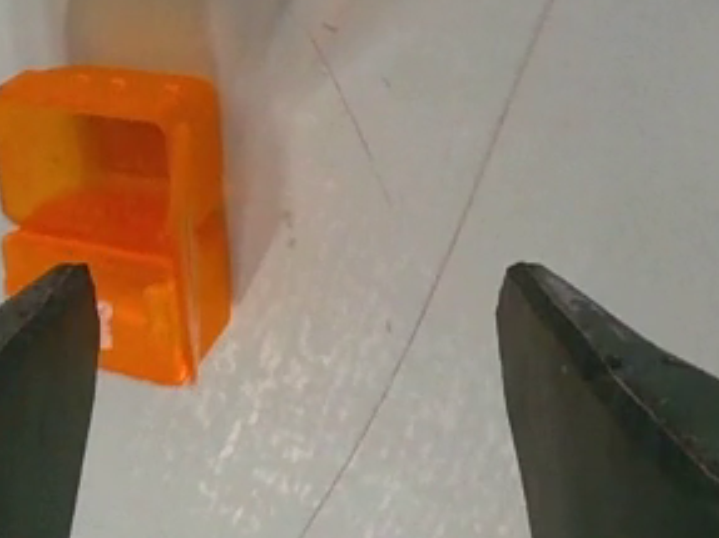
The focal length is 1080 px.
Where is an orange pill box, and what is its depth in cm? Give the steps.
Location: (103, 131)
Edge pixels: (100, 68), (117, 371)
Apparent size = √((117 − 100)² + (371 − 68)²) = 303 px
True size ≈ 5.8 cm
Distance = focal length × true size / apparent size = 1080 × 5.8 / 303 = 20.7 cm
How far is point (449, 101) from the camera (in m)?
0.19
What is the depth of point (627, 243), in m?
0.19
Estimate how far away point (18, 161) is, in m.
0.20
